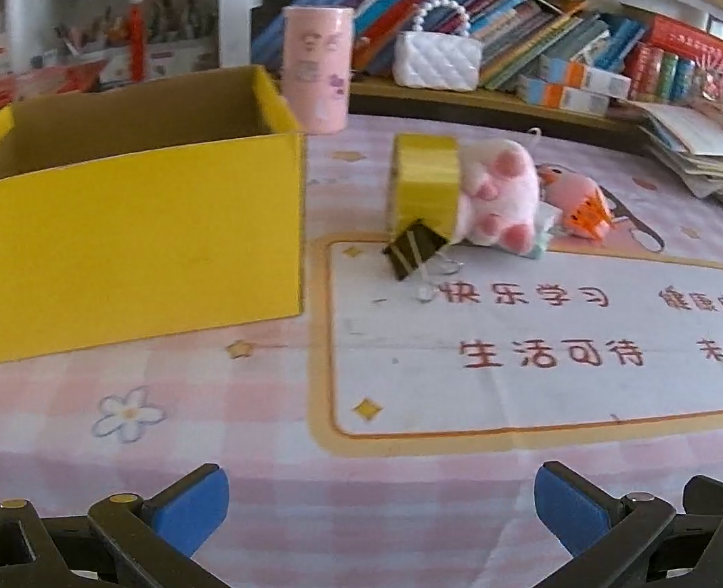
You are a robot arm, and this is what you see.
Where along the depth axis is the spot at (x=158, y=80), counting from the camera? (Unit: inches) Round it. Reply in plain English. In this image, the depth of the spot at (x=158, y=80) is roughly 16 inches.
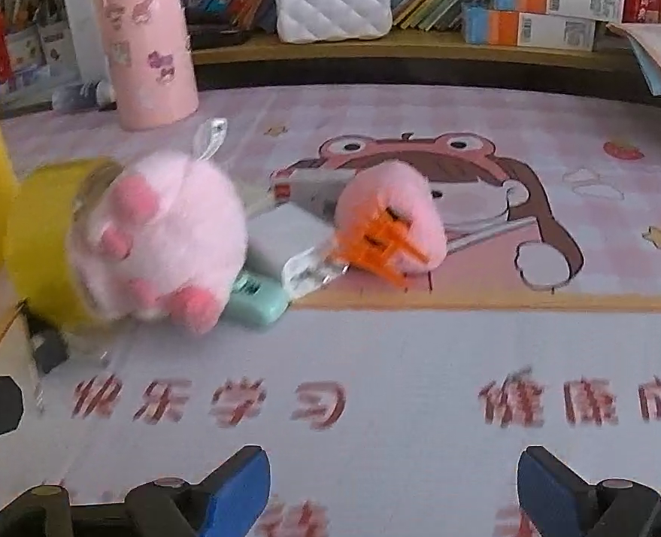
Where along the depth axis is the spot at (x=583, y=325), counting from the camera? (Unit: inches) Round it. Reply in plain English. In this image, the depth of the spot at (x=583, y=325) is roughly 11 inches.
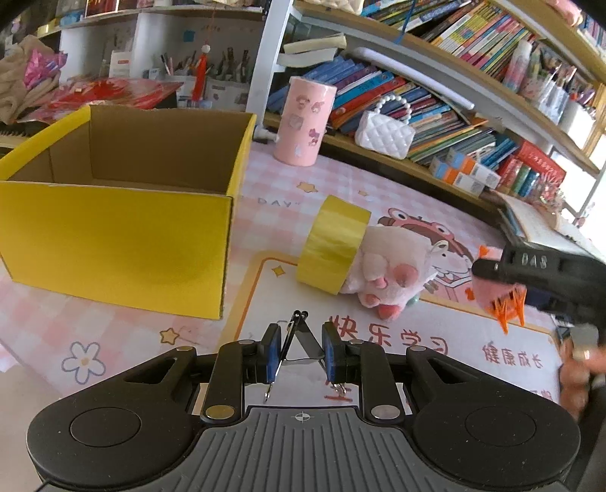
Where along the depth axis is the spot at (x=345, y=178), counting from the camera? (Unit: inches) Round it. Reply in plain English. In this image, the depth of the spot at (x=345, y=178) is roughly 21 inches.
